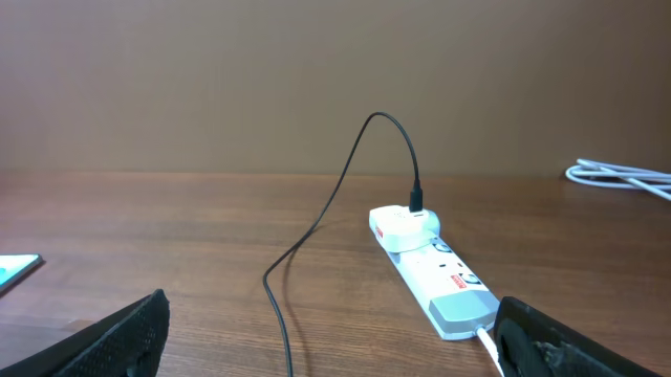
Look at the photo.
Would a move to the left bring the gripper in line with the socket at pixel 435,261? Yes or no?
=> no
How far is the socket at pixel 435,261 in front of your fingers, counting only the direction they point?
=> 22.0 centimetres
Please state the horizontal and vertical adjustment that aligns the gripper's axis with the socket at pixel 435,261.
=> right: 10.6 centimetres / down: 14.7 centimetres
